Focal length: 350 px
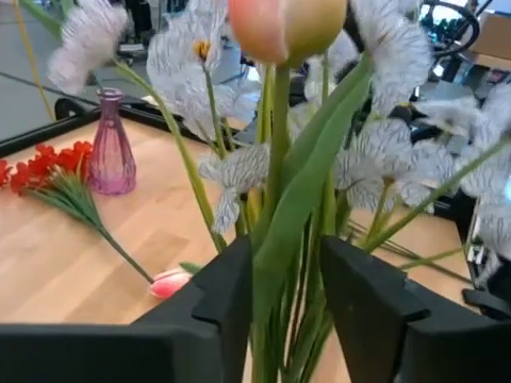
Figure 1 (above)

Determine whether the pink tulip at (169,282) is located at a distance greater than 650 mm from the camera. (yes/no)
No.
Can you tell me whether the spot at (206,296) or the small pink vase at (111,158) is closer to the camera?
The spot at (206,296), I think.
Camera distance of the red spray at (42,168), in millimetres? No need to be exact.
Its depth is about 491 mm.
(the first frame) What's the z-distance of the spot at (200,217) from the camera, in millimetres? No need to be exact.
506 mm or so.
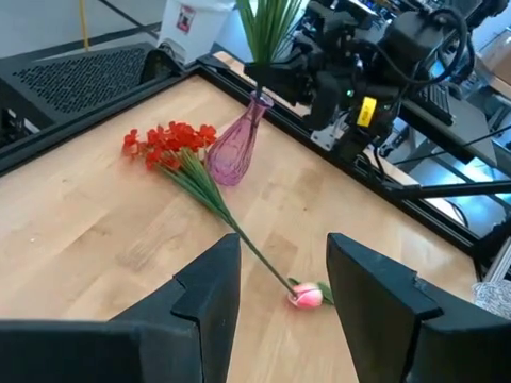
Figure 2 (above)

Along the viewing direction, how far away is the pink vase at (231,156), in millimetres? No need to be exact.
It's about 539 mm away.
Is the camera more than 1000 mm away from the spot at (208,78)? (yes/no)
No.
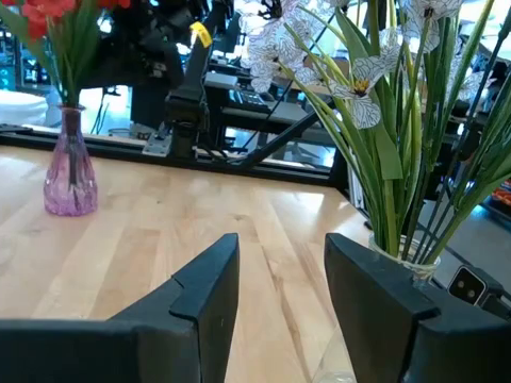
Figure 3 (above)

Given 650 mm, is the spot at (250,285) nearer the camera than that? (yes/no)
Yes.
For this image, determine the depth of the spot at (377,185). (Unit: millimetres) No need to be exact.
The camera is 215 mm from the spot at (377,185).
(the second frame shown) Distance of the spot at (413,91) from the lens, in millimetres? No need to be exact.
That's 481 mm.
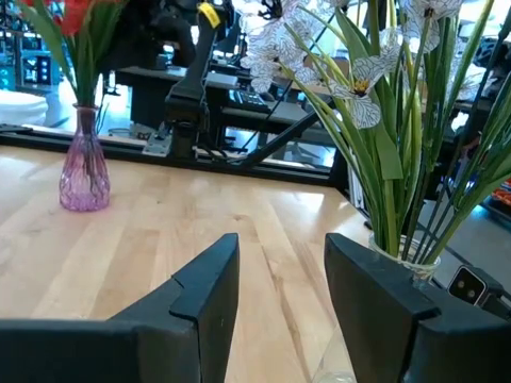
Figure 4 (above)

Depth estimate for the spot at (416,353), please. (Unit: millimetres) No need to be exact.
Depth: 60 mm.
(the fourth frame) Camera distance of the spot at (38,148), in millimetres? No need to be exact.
Somewhere near 695 mm.
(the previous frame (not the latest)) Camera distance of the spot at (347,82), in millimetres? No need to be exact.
The spot at (347,82) sits about 195 mm away.
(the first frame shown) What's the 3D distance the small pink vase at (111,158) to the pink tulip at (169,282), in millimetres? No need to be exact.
Somewhere around 239 mm.
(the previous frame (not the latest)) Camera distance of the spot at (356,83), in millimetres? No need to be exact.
About 189 mm from the camera.
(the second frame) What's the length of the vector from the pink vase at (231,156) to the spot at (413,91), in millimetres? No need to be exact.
278 mm or so.
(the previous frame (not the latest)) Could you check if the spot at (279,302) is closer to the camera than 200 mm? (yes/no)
No.
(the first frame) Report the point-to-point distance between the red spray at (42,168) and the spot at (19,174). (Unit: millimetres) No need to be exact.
roughly 29 mm
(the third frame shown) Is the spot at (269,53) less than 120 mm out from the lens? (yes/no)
No.
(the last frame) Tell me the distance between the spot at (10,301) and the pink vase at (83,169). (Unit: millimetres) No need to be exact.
About 215 mm, straight-line.
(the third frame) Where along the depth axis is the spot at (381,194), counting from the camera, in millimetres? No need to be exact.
The spot at (381,194) sits about 213 mm away.
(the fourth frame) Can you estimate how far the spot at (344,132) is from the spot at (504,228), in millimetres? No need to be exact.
Estimated: 3633 mm.
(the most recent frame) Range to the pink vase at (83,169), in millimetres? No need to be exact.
478 mm from the camera.
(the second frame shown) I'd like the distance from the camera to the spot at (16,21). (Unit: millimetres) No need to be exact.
Depth: 2056 mm.
